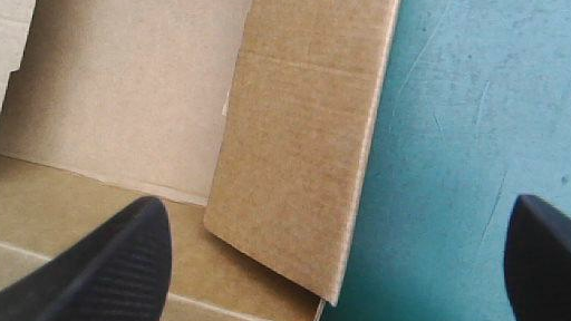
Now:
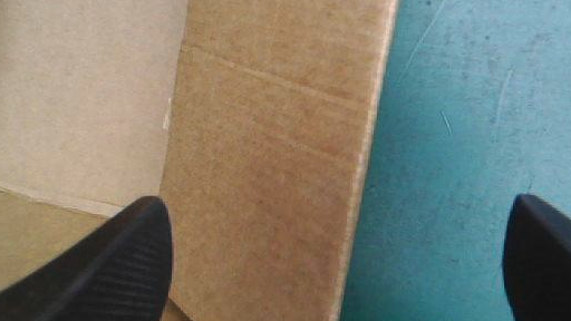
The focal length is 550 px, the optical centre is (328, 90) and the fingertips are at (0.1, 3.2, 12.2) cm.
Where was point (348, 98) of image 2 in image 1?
[363, 72]
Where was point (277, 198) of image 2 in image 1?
[310, 149]
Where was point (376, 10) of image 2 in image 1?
[383, 12]
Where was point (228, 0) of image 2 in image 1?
[276, 16]
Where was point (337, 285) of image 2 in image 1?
[352, 201]
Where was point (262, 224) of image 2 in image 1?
[298, 169]
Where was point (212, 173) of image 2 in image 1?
[260, 140]
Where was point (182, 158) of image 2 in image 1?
[237, 134]
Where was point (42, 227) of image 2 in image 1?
[113, 199]
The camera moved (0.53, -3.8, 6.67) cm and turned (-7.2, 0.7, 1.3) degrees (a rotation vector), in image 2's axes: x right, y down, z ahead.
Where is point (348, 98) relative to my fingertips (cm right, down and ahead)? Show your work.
Same point in image 1: (363, 72)
Lens distortion: small
Corrected for the turn = (363, 72) rotated by (7.2, -0.7, -1.3) degrees = (355, 1)
Parallax in y = 1 - 98 = -97 px
Pixels from centre = 1 - 90 = -89 px
Depth = (focal length × move down - pixels from centre × move ahead) / parallax = (550 × (-3.8) - (-89) × 6.67) / (-97) = (-2090 - (-593.63)) / (-97) = -1496.37 / (-97) = 15.4 cm
Right of the camera = (x - centre x) × depth / focal length = (348 - 328) × 15.4 / 550 = 0.6 cm
Down from the camera = (y - centre y) × depth / focal length = (98 - 90) × 15.4 / 550 = 0.2 cm
Offset = (right, down, depth) - fingertips = (0.6, 0.2, 15.4) - (0.1, 3.2, 12.2) = (0.5, -3.0, 3.2) cm
Between the fingers? no
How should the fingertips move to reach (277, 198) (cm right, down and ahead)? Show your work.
Same point in image 1: (310, 149)
Lens distortion: small
Corrected for the turn = (310, 149) rotated by (7.2, -0.7, -1.3) degrees = (304, 80)
Parallax in y = 80 - 198 = -118 px
Pixels from centre = 80 - 90 = -10 px
Depth = (focal length × move down - pixels from centre × move ahead) / parallax = (550 × (-3.8) - (-10) × 6.67) / (-118) = (-2090 - (-66.7)) / (-118) = -2023.3 / (-118) = 17.1 cm
Right of the camera = (x - centre x) × depth / focal length = (277 - 328) × 17.1 / 550 = -1.6 cm
Down from the camera = (y - centre y) × depth / focal length = (198 - 90) × 17.1 / 550 = 3.4 cm
Offset = (right, down, depth) - fingertips = (-1.6, 3.4, 17.1) - (0.1, 3.2, 12.2) = (-1.7, 0.2, 4.9) cm
Between the fingers? no
